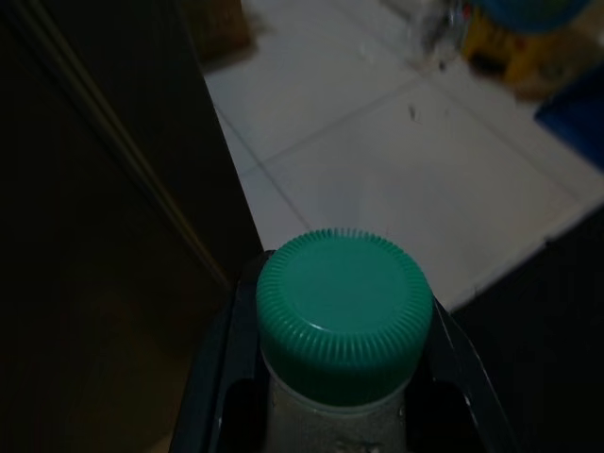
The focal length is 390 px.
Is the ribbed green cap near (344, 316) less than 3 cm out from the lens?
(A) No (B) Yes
A
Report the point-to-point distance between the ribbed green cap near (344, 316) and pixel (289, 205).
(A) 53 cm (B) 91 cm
B
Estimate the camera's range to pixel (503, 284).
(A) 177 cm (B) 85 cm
B
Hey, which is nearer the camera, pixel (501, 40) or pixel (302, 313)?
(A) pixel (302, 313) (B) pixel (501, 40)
A
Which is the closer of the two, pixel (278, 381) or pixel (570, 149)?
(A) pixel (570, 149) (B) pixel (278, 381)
B
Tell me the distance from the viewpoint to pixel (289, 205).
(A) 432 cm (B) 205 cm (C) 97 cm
C
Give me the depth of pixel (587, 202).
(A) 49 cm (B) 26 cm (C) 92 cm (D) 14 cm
C
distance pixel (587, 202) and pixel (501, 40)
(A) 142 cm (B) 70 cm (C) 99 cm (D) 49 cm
D
